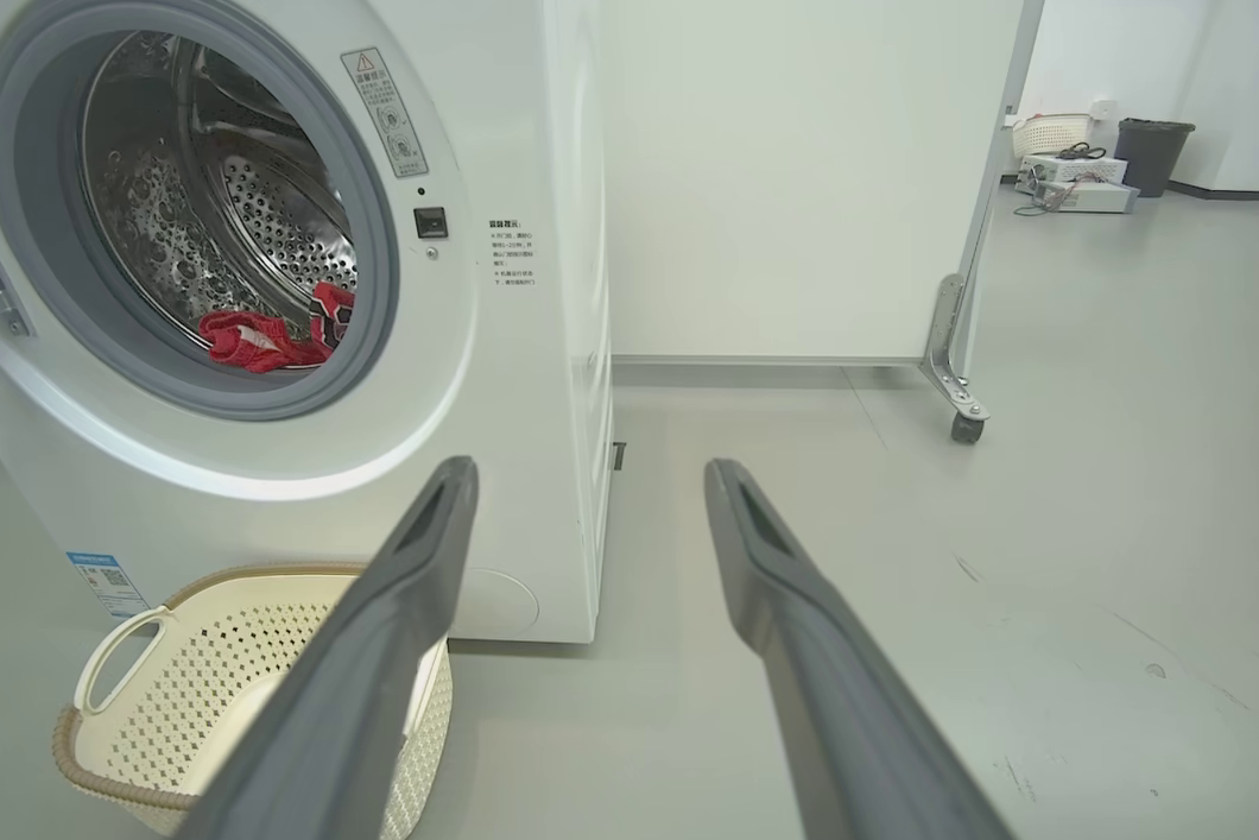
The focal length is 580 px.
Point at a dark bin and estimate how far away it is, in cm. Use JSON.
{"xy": [1152, 140], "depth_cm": 230.0}
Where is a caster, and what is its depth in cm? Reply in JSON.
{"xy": [967, 425], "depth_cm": 92.2}
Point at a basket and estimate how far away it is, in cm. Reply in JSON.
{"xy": [144, 744], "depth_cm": 49.6}
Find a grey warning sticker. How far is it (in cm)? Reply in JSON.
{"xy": [365, 63], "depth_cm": 35.2}
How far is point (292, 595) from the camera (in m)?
0.58
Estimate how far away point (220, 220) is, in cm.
76.9
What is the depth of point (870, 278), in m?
0.97
